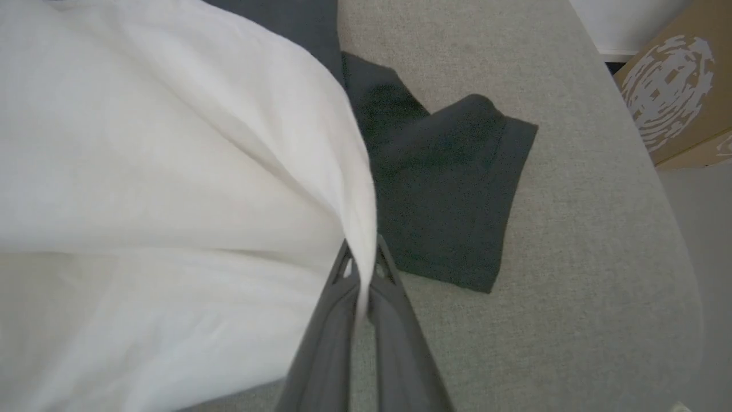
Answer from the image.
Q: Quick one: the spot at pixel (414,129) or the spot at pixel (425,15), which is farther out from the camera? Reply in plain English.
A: The spot at pixel (425,15), I'd say.
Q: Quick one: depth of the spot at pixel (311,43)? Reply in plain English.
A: I'd estimate 6.3in.
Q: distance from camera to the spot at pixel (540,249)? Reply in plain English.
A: 6.3in.
